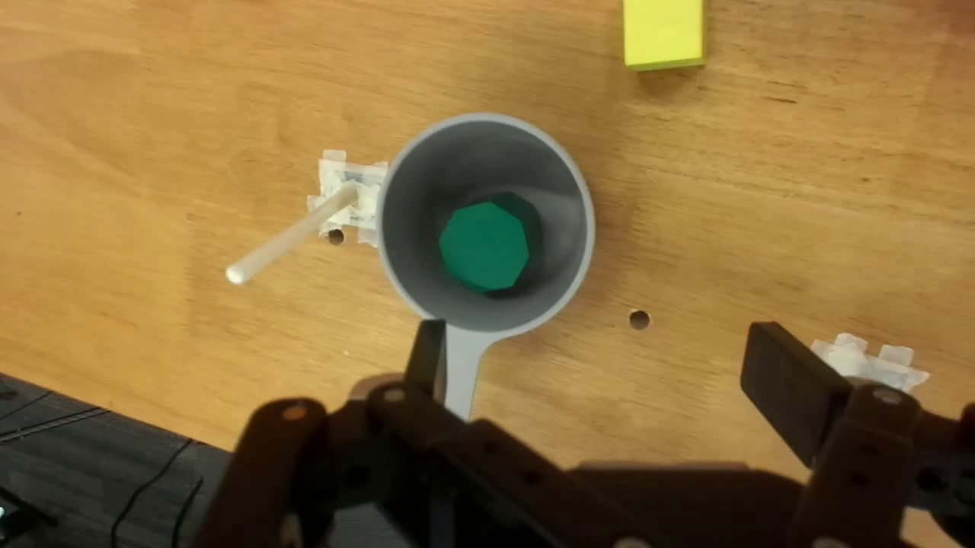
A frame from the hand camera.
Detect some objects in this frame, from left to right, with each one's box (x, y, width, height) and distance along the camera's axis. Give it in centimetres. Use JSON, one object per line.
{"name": "white stick", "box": [225, 184, 133, 101], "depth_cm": 19.5}
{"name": "gray cup with handle", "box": [377, 113, 218, 306], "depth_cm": 24.3}
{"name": "green octagonal block", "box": [439, 193, 101, 100], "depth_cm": 23.0}
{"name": "yellow block", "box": [623, 0, 82, 71], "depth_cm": 20.8}

